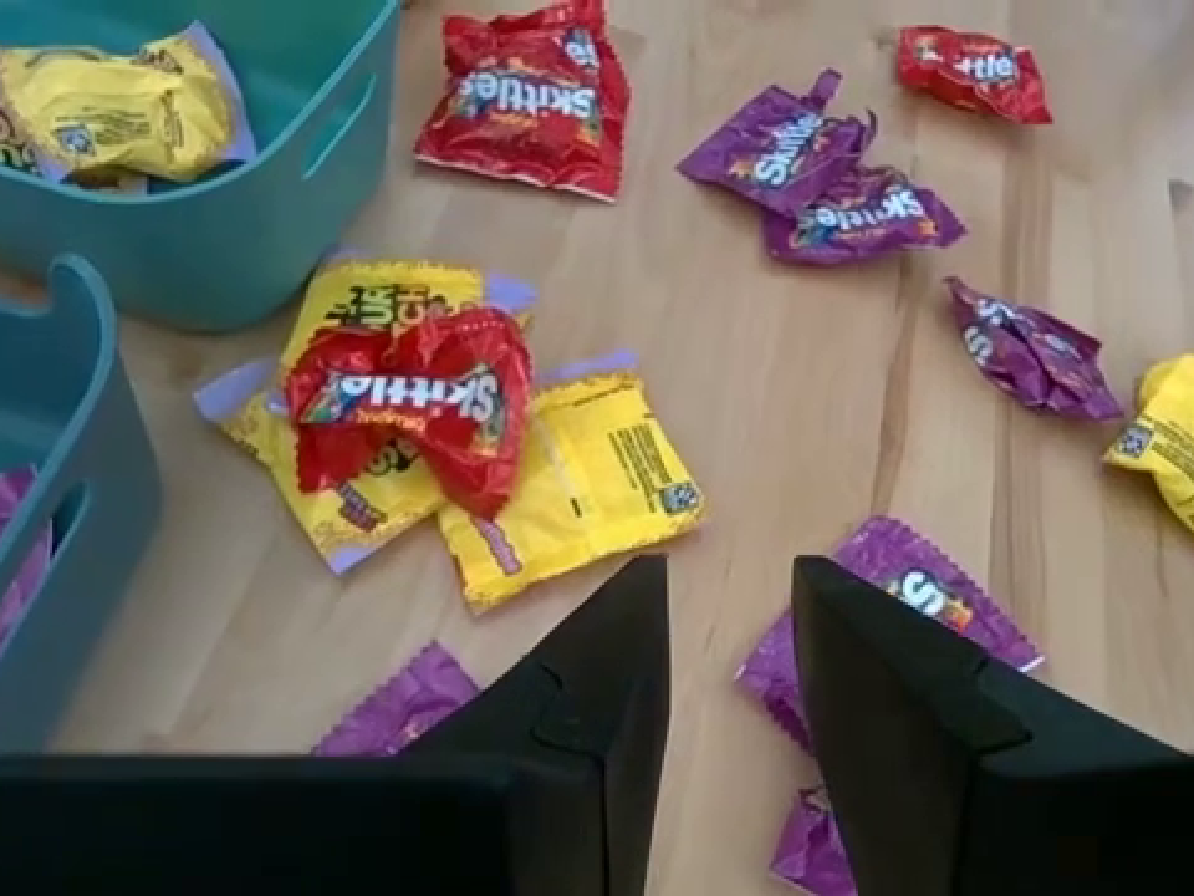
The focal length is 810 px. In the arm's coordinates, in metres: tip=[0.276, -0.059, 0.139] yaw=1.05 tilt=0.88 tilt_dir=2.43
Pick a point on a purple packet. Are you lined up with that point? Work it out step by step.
Purple packet: at (934, 586)
Going straight down, the gripper lands at: (589, 762)
Error right in the picture ≈ 0.112 m
Error up in the picture ≈ 0.057 m
Picture right, in the arm's axes = (cos(yaw), sin(yaw)) = (cos(1.05), sin(1.05)) = (0.498, 0.867)
Picture up, in the arm's axes = (-sin(yaw), cos(yaw)) = (-0.867, 0.498)
Move = error right * picture right + error up * picture up = 0.112 * (0.498, 0.867) + 0.057 * (-0.867, 0.498) = (0.006, 0.125) m
New position = tip + move = (0.276, -0.059) + (0.006, 0.125) = (0.282, 0.066) m
Length of the move = sqrt(0.006^2 + 0.125^2) = 0.125 m
Lined up (within 0.02 m)? 0.125 >= 0.02, so no
